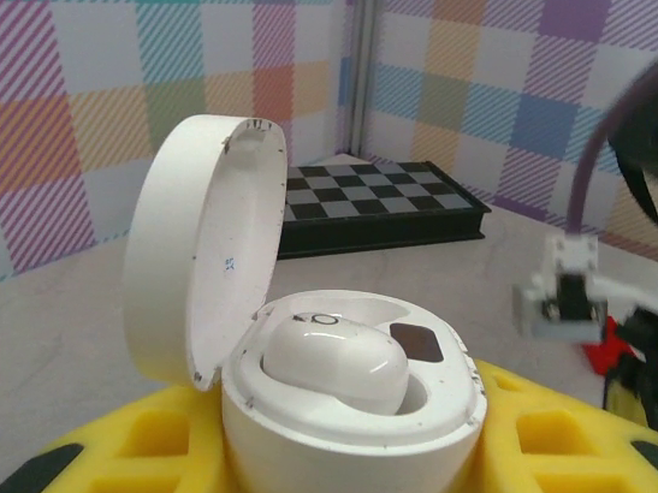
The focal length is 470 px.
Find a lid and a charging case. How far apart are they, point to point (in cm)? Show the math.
Lid: at (219, 274), depth: about 8.2 cm
Charging case: at (276, 420), depth: about 5.6 cm
Offset in the image plane: about 2.0 cm
Depth offset = 8.2 - 5.6 = 2.6 cm
Straight-line distance = sqrt(offset in the image plane^2 + depth offset^2) = sqrt(2.0^2 + 2.6^2) = 3.3 cm
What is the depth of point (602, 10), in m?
0.643
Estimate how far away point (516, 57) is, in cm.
72.7
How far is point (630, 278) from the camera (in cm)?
58.4
